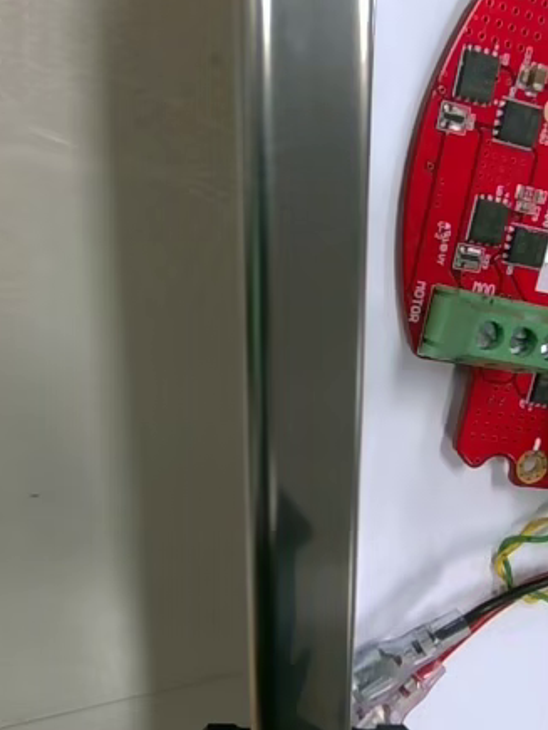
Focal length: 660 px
Q1. How far off is the point at <392, 96> from whoever took this picture, in centimetres? Format: JSON
A1. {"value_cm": 11}

Q2. What's the range from the camera to the point at <496, 277>, in centimetres? Format: JSON
A2. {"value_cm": 12}

Q3. Could you estimate how far the point at <101, 181> is from the camera, in centimetres? Format: JSON
A3. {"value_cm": 10}

Q4. How far back from the lens is the point at <103, 657>, in centimetres? Format: JSON
A4. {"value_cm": 11}

Q5. Distance of the point at <181, 384> from the lens, in centimetres? Format: JSON
A5. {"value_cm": 11}

Q6. Is the point at <72, 719> nearer than 30 cm to the camera or not? Format: JSON
A6. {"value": true}

Q7. What's the distance to the point at <41, 231> from the camera position, in centimetres? Format: JSON
A7. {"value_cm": 10}

Q8. What distance separates the point at <41, 231> from the point at <103, 657>, in centimetres? Format: JSON
A8. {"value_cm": 7}

